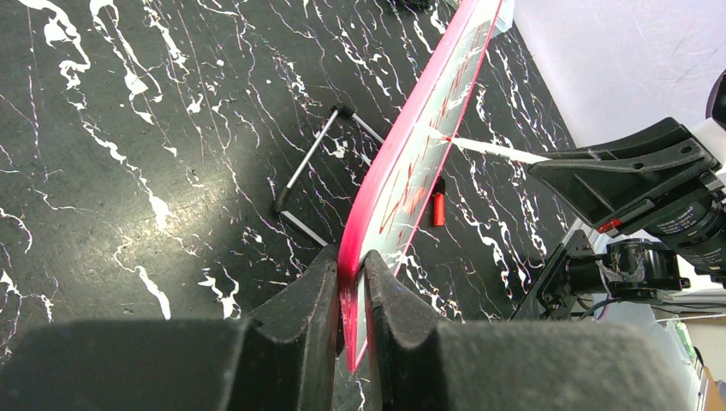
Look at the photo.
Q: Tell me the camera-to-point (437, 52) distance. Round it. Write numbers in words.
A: fourteen centimetres
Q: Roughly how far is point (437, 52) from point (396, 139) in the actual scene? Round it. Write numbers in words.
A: five centimetres
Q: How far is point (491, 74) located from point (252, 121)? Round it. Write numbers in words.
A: forty-four centimetres
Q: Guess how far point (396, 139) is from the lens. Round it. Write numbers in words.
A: twelve centimetres
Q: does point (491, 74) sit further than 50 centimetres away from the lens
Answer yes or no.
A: yes
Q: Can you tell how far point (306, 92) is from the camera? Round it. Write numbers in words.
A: forty centimetres
